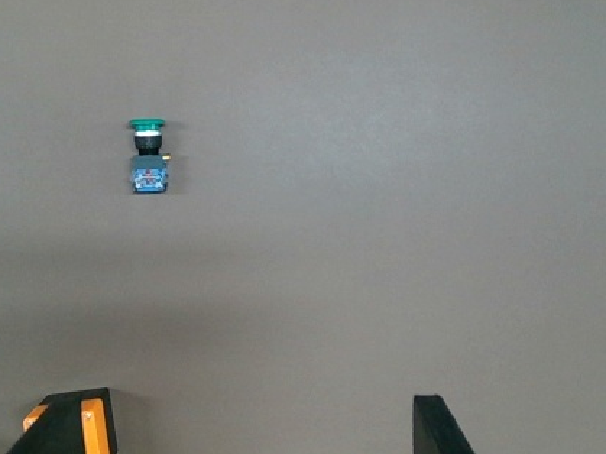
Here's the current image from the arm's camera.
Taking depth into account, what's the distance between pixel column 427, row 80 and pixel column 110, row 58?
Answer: My estimate is 352 millimeters.
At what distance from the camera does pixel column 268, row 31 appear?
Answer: 607 millimeters.
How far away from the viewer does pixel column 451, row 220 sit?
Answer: The camera is 649 millimeters from pixel column 451, row 220.
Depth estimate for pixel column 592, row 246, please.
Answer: About 666 millimeters.
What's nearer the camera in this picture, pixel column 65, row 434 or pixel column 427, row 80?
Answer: Should be pixel column 65, row 434.
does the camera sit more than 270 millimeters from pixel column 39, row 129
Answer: yes
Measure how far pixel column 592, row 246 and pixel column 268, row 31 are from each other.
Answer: 451 millimeters
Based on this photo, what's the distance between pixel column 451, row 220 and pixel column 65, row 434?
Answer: 562 millimeters
